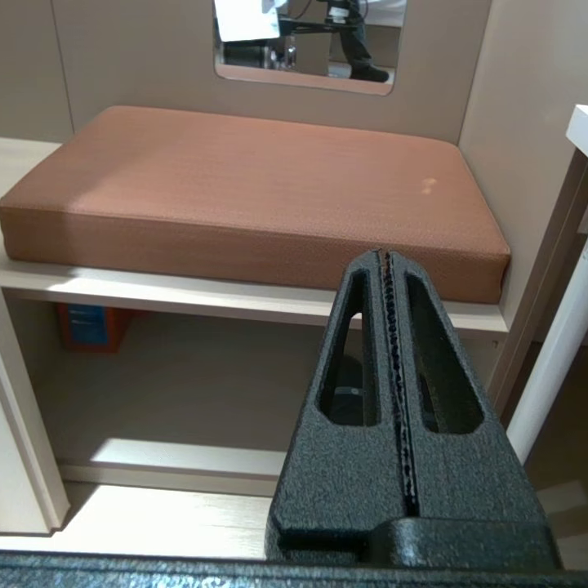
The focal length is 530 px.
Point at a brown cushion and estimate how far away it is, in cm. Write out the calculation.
Location: (182, 193)
Endpoints: (23, 178), (494, 222)
Size in the image = √((494 - 23)² + (222 - 178)²) = 473 px
Real size ≈ 65.3 cm
Distance = focal length × real size / size in the image = 530 × 65.3 / 473 = 73.2 cm
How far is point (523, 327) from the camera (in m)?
0.690
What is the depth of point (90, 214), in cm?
67.2
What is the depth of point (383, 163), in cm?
88.1
